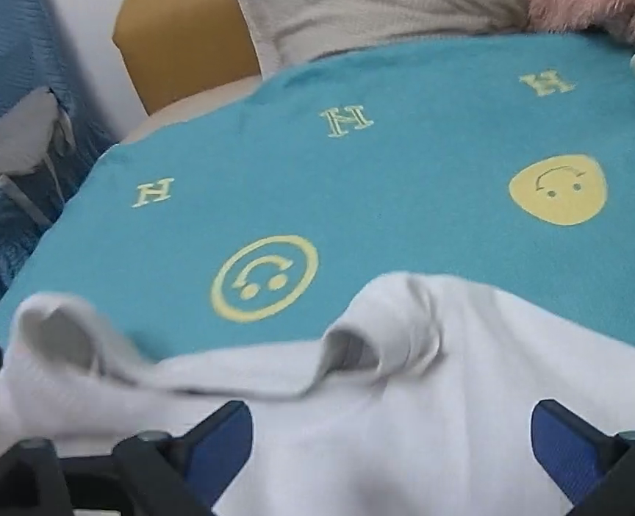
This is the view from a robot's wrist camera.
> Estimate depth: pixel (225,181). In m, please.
Around 0.467 m.
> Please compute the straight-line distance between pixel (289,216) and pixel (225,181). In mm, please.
Straight line: 105 mm.
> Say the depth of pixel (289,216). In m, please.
That's 0.389 m.
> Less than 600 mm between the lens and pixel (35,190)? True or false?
false
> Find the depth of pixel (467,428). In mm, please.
The camera is 198 mm from pixel (467,428).
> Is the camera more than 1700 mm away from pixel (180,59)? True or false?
false
